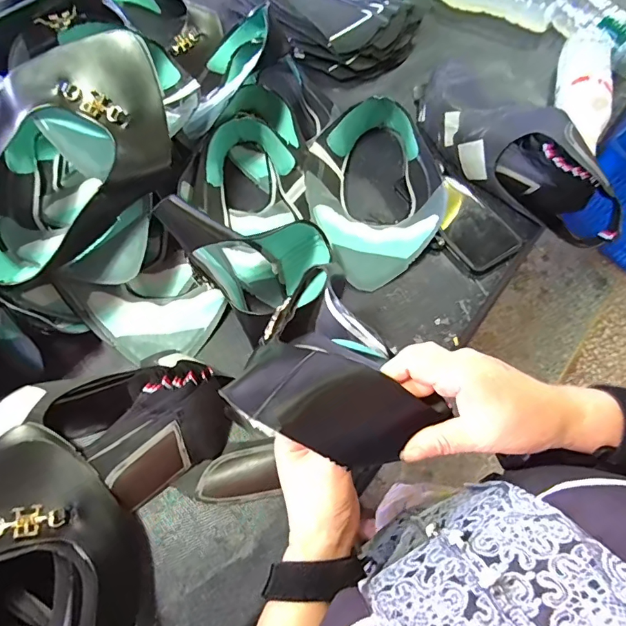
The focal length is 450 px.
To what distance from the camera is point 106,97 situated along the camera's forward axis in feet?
1.401

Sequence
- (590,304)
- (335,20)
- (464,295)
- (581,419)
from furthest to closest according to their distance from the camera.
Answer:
(590,304) > (335,20) > (464,295) > (581,419)

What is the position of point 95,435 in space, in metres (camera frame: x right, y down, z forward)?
(-0.220, 0.124, 0.462)

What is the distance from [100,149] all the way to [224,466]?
332mm

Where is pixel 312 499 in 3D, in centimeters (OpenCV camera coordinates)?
(-0.1, 12.1, 29.5)

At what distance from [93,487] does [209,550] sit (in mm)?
118

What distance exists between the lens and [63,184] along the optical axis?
520 mm

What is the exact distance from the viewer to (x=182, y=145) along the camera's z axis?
55.6 cm

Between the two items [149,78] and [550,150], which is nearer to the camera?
[149,78]

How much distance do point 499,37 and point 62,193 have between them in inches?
27.82

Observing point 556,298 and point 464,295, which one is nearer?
point 464,295

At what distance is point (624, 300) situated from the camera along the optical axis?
1.325m

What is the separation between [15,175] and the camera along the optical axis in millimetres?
487

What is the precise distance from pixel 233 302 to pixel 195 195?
0.152 m

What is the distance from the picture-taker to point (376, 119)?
2.035 ft

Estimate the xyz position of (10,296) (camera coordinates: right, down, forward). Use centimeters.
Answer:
(-29.8, -1.7, 44.4)

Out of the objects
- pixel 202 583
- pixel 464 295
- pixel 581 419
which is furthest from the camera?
pixel 464 295

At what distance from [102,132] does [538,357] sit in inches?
47.74

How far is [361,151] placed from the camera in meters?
0.624

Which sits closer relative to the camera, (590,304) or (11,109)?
(11,109)

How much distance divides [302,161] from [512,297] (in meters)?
1.003

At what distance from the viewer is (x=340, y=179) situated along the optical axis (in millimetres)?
579

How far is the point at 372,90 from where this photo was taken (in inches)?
26.35
